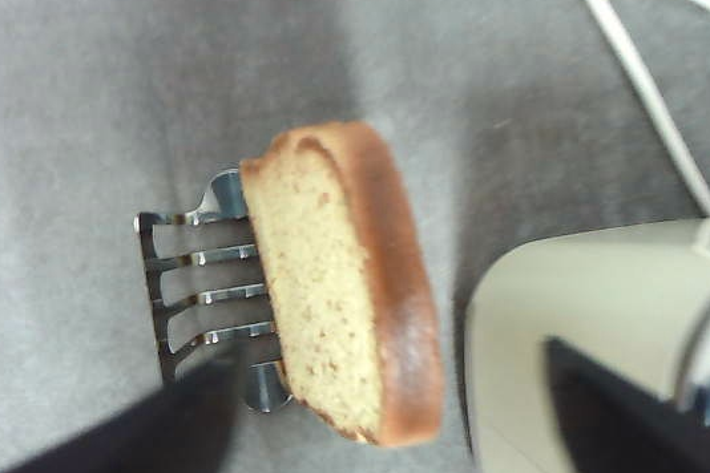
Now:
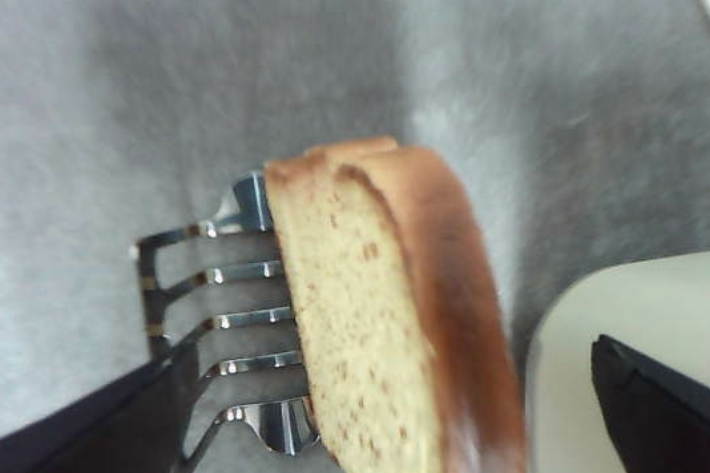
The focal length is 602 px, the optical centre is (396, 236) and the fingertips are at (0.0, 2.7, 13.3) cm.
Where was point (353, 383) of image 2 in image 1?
[315, 320]
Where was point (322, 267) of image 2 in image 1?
[289, 233]
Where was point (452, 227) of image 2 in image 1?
[379, 172]
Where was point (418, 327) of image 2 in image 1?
[356, 242]
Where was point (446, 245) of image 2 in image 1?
[375, 184]
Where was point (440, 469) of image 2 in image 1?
[376, 344]
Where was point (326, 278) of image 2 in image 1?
[292, 240]
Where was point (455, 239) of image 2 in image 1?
[381, 180]
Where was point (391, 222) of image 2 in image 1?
[335, 170]
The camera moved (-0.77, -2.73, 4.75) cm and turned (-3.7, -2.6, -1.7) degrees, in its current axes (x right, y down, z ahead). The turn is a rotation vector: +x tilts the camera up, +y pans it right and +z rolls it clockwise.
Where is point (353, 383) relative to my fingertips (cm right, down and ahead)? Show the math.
In image 1: (315, 320)
Lens distortion: small
With the camera's turn undone = (315, 320) rotated by (3.7, 2.6, 1.7) degrees = (341, 278)
Parallax in y = 278 - 383 = -105 px
Pixels from centre = 278 - 236 = 42 px
Depth = (focal length * move down - pixels from centre * move ahead) / parallax = (602 * (-2.73) - 42 * 4.75) / (-105) = (-1643.46 - 199.5) / (-105) = -1842.96 / (-105) = 17.6 cm
Right of the camera = (x - centre x) * depth / focal length = (353 - 396) * 17.6 / 602 = -1.3 cm
Down from the camera = (y - centre y) * depth / focal length = (383 - 236) * 17.6 / 602 = 4.3 cm
Offset = (right, down, depth) - fingertips = (-1.3, 4.3, 17.6) - (0.0, 2.7, 13.3) = (-1.3, 1.6, 4.3) cm
Is that point where the fingertips would close? no
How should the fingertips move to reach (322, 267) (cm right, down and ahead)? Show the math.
In image 1: (289, 233)
Lens distortion: small
With the camera's turn undone = (289, 233) rotated by (3.7, 2.6, 1.7) degrees = (317, 191)
Parallax in y = 191 - 267 = -76 px
Pixels from centre = 191 - 236 = -45 px
Depth = (focal length * move down - pixels from centre * move ahead) / parallax = (602 * (-2.73) - (-45) * 4.75) / (-76) = (-1643.46 - (-213.75)) / (-76) = -1429.71 / (-76) = 18.8 cm
Right of the camera = (x - centre x) * depth / focal length = (322 - 396) * 18.8 / 602 = -2.3 cm
Down from the camera = (y - centre y) * depth / focal length = (267 - 236) * 18.8 / 602 = 1.0 cm
Offset = (right, down, depth) - fingertips = (-2.3, 1.0, 18.8) - (0.0, 2.7, 13.3) = (-2.3, -1.7, 5.5) cm
Is that point where the fingertips would close? no
